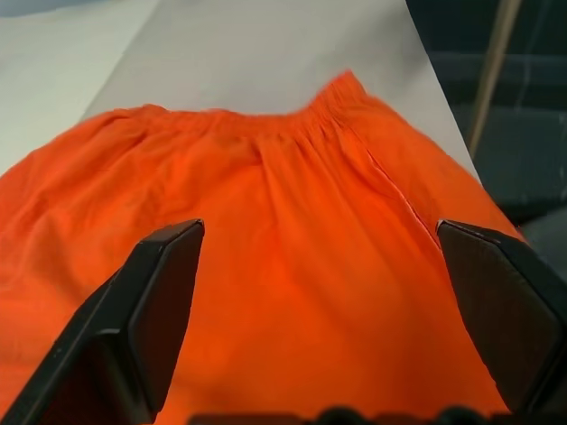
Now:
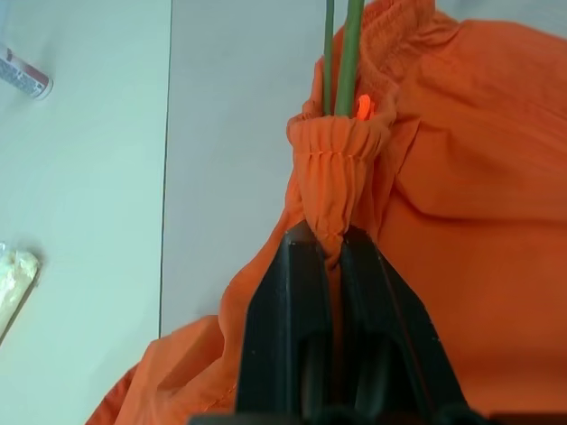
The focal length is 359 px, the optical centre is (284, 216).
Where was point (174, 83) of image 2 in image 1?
hidden
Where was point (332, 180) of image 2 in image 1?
moved
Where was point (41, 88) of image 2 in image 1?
out of view
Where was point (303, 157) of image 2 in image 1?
moved
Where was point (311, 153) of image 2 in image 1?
moved
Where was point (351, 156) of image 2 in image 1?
moved
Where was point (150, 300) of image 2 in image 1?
out of view
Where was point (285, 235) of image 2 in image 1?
on the gripper
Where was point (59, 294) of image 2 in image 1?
out of view
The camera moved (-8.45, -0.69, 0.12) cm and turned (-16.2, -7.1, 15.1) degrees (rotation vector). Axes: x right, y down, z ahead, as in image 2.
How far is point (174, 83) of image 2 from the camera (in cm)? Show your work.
Same point in image 1: hidden, so can't triangulate
Depth ~ 37.1 cm
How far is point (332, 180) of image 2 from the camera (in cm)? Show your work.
Same point in image 1: it moved, so can't triangulate
Depth ~ 8.1 cm
